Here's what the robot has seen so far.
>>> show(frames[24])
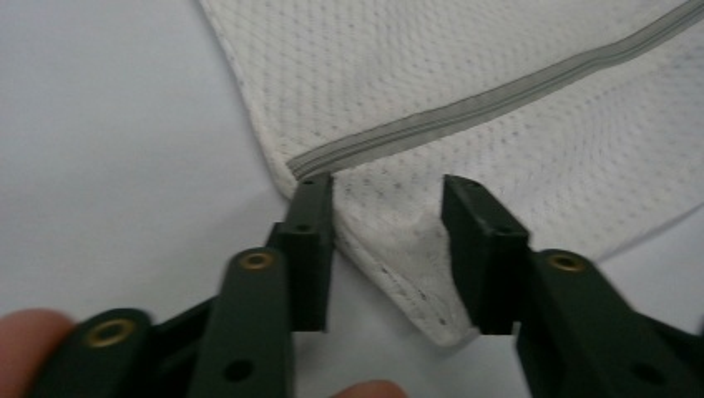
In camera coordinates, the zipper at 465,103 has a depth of 158 mm.
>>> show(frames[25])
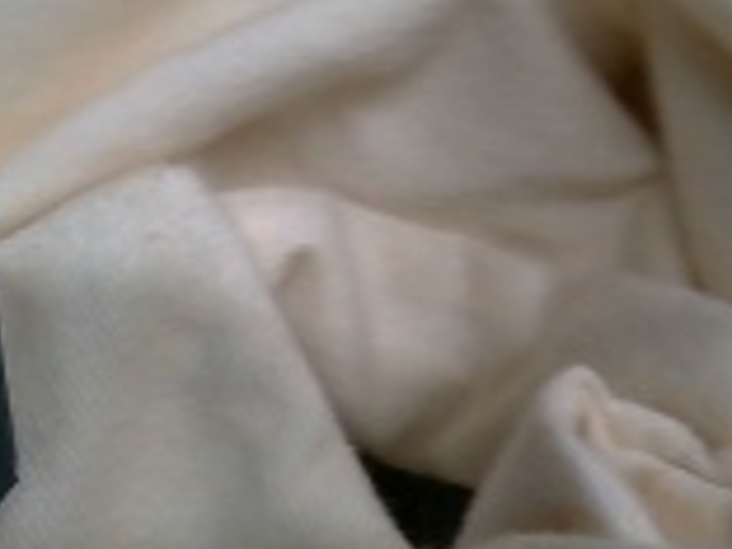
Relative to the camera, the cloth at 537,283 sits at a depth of 121 mm.
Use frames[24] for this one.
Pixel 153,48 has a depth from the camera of 147 mm.
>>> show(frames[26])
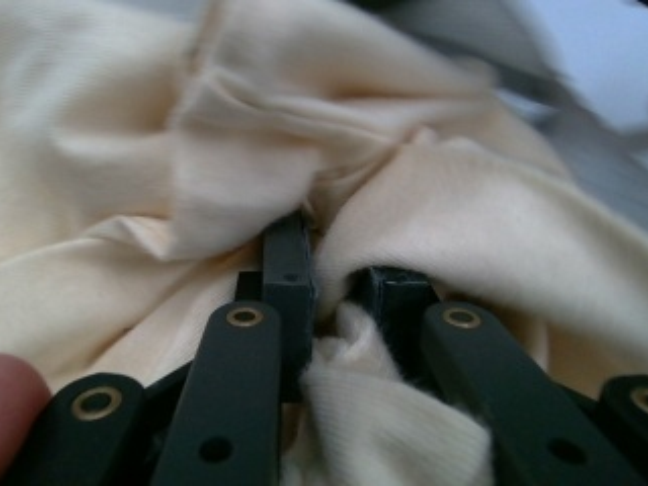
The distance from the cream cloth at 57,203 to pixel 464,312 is 98 mm.
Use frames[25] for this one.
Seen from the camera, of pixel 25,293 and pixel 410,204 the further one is pixel 410,204.
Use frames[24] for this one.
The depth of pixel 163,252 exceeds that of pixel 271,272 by 59 mm.
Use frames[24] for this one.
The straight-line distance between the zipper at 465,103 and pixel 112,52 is 148 mm.
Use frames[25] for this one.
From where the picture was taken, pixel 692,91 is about 105 mm away.
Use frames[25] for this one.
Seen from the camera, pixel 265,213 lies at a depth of 117 mm.
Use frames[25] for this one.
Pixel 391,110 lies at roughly 125 mm from the camera.
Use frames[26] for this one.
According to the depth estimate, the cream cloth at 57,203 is 105 mm from the camera.
